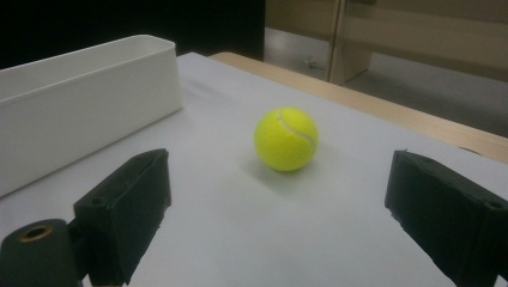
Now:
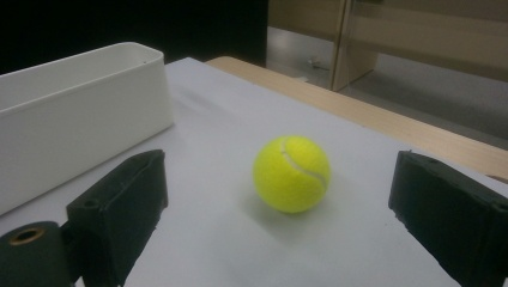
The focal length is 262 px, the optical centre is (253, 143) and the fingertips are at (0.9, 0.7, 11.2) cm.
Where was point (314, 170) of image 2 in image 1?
[304, 132]
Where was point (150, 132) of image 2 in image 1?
[159, 114]
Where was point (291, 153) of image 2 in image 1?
[285, 118]
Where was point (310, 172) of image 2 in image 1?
[301, 134]
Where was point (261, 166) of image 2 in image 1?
[261, 130]
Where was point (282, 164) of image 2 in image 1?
[277, 127]
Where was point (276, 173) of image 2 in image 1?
[272, 135]
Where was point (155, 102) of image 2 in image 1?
[167, 86]
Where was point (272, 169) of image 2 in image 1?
[269, 131]
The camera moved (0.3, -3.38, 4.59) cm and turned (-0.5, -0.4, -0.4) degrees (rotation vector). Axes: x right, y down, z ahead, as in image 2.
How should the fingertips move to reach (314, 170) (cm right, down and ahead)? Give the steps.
In image 1: (304, 132)
Lens distortion: small
With the camera's turn undone = (304, 132) rotated by (0.5, 0.4, 0.4) degrees = (306, 130)
Shift in y = 130 − 170 = -40 px
Pixels from centre = 130 − 143 = -13 px
Depth = (focal length × move down − pixels from centre × move ahead) / shift = (262 × (-3.38) − (-13) × 4.59) / (-40) = (-885.56 − (-59.67)) / (-40) = -825.89 / (-40) = 20.6 cm
Right of the camera = (x − centre x) × depth / focal length = (314 − 253) × 20.6 / 262 = 4.8 cm
Down from the camera = (y − centre y) × depth / focal length = (170 − 143) × 20.6 / 262 = 2.1 cm
From the fingertips = (right, down, depth) − fingertips = (4.8, 2.1, 20.6) − (0.9, 0.7, 11.2) = (3.9, 1.4, 9.4) cm
Between the fingers? no
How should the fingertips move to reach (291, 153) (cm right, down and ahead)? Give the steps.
In image 1: (285, 118)
Lens distortion: small
With the camera's turn undone = (285, 118) rotated by (0.5, 0.4, 0.4) degrees = (287, 116)
Shift in y = 116 − 153 = -37 px
Pixels from centre = 116 − 143 = -27 px
Depth = (focal length × move down − pixels from centre × move ahead) / shift = (262 × (-3.38) − (-27) × 4.59) / (-37) = (-885.56 − (-123.93)) / (-37) = -761.63 / (-37) = 20.6 cm
Right of the camera = (x − centre x) × depth / focal length = (291 − 253) × 20.6 / 262 = 3.0 cm
Down from the camera = (y − centre y) × depth / focal length = (153 − 143) × 20.6 / 262 = 0.8 cm
From the fingertips = (right, down, depth) − fingertips = (3.0, 0.8, 20.6) − (0.9, 0.7, 11.2) = (2.1, 0.1, 9.4) cm
Between the fingers? no
